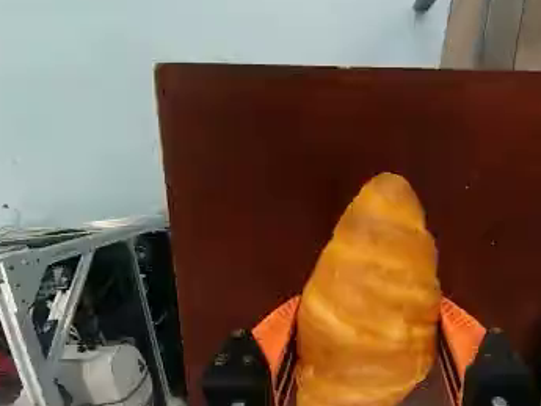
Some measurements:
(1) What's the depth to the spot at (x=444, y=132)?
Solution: 20.5 centimetres.
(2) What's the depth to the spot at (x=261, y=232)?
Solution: 22.9 centimetres.
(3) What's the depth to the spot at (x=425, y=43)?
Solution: 88.5 centimetres.
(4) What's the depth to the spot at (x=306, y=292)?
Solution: 16.3 centimetres.
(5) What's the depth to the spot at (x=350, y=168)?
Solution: 21.6 centimetres.
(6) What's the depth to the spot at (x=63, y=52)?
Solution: 105.5 centimetres.
